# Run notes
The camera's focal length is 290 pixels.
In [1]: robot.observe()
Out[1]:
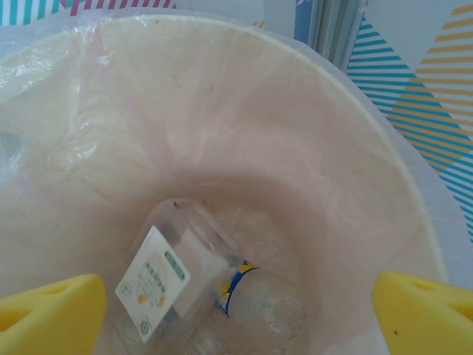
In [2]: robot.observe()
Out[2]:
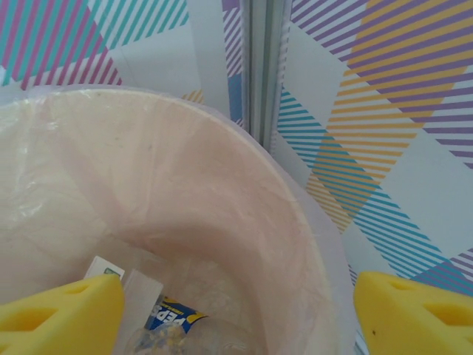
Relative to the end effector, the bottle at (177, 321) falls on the left.
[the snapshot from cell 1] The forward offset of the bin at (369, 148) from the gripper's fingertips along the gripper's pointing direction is 46 millimeters.
